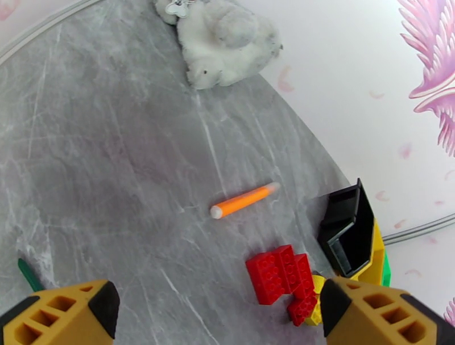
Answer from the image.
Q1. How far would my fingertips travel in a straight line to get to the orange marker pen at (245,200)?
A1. 20.8 cm.

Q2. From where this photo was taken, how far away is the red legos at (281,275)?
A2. 29.2 cm from the camera.

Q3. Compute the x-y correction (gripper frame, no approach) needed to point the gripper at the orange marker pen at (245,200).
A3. Go 2.9 cm right and 7.7 cm down.

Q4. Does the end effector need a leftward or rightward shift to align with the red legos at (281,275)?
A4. Right, no doubt.

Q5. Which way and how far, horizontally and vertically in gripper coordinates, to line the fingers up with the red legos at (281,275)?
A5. Go 7.9 cm right and 16.5 cm down.

